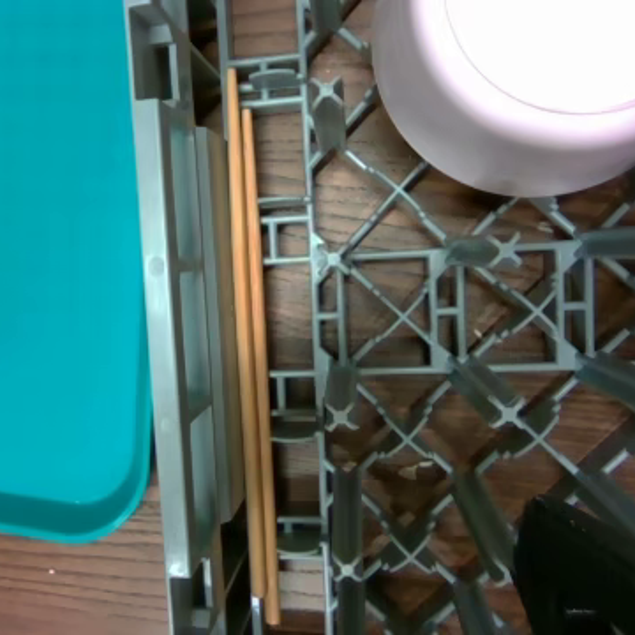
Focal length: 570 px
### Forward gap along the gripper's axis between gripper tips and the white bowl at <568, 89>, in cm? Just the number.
10.2

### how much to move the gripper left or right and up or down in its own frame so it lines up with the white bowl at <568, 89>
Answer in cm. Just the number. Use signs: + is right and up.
+9.2, +6.3

